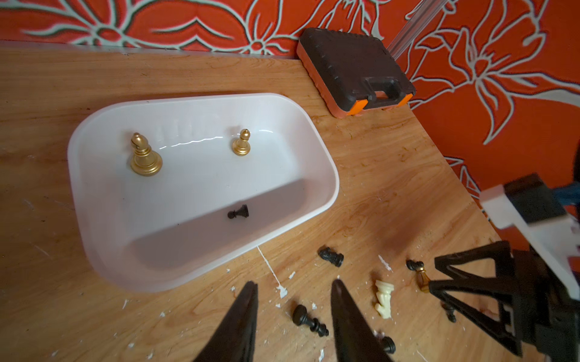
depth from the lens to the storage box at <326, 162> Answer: About 10.7 inches.
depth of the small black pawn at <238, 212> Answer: About 9.8 inches.
